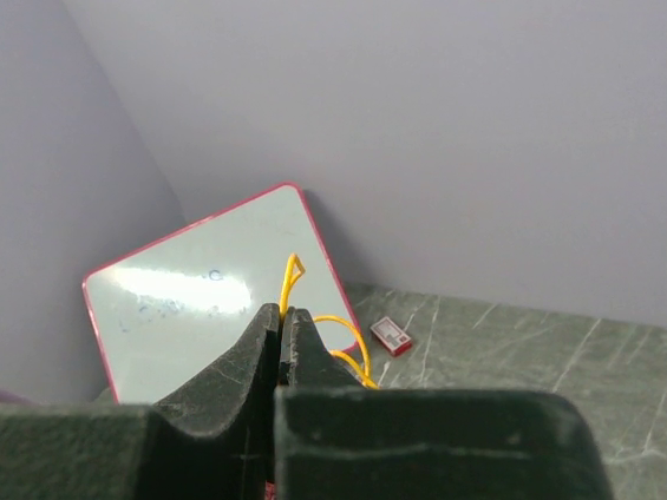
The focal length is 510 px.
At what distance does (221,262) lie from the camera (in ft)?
2.784

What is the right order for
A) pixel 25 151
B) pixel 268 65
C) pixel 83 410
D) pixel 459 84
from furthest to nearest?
pixel 25 151
pixel 268 65
pixel 459 84
pixel 83 410

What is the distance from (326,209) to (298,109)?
0.620 feet

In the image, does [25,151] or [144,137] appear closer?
[25,151]

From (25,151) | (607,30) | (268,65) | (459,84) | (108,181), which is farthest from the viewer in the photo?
(108,181)

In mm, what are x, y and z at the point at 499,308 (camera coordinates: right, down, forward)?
(265, 94, 833)

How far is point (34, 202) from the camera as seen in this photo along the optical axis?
0.830 m

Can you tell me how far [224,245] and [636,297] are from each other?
61.9cm

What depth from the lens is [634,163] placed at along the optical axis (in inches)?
23.98

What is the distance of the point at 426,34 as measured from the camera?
0.622 metres

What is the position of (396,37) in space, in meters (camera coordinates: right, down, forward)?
(0.076, -0.264, 0.641)

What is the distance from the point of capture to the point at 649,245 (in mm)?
667

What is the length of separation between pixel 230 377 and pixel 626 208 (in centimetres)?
67.8

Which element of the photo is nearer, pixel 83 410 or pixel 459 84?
pixel 83 410

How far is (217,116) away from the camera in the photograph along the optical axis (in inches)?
34.19

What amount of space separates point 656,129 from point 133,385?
2.655 feet

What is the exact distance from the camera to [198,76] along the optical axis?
32.54 inches

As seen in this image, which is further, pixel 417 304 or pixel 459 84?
pixel 417 304

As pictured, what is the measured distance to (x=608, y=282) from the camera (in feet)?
2.393

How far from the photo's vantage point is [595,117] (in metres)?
0.596

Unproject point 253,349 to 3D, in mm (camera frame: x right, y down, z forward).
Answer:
(-17, 21, 107)

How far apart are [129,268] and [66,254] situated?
0.408 ft

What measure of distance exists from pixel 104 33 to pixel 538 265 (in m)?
0.804
